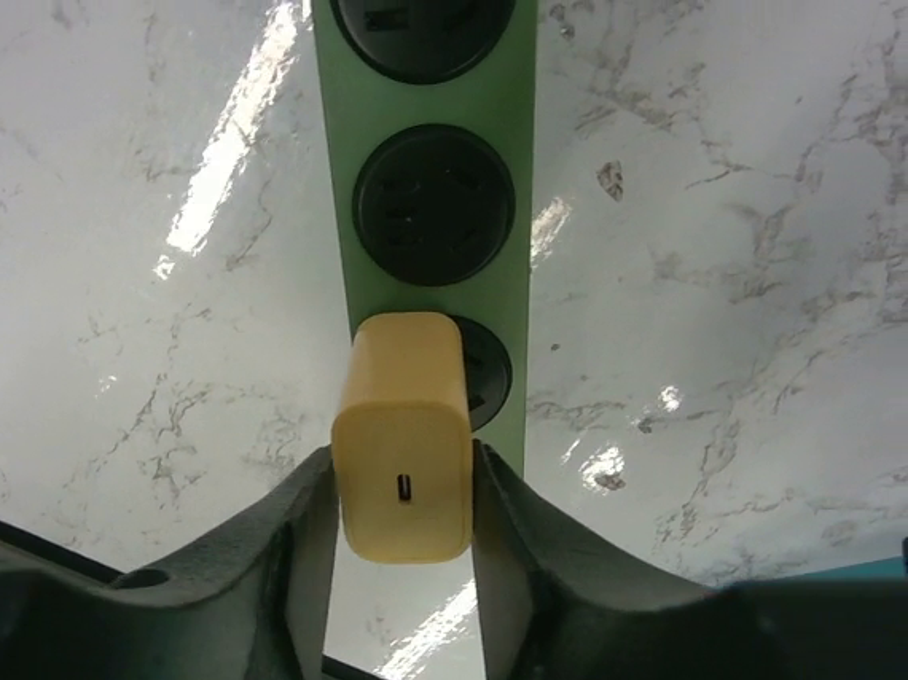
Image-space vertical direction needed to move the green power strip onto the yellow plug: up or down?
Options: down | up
down
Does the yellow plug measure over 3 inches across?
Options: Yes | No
No
